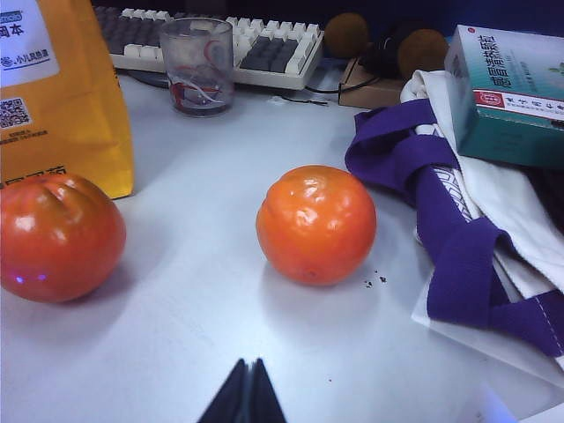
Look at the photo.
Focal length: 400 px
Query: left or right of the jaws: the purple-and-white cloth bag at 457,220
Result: Measured against the claw, the purple-and-white cloth bag at 457,220 lies right.
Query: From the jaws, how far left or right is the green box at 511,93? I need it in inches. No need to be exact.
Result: The left/right gap between the gripper fingers and the green box at 511,93 measures 6 inches right.
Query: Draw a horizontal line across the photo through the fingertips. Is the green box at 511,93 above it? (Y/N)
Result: Y.
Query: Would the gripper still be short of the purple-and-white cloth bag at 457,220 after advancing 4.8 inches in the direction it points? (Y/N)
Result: Y
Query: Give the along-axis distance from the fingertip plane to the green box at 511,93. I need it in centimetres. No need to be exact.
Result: The remaining forward travel before the fingers are even with the green box at 511,93 is 23 centimetres.
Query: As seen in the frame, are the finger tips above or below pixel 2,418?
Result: In the frame, the finger tips are above pixel 2,418.
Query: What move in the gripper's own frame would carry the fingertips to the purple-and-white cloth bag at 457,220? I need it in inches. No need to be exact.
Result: Measured from the fingertips in the gripper's frame, the purple-and-white cloth bag at 457,220 lies 5 inches right, 2 inches down and 6 inches forward.
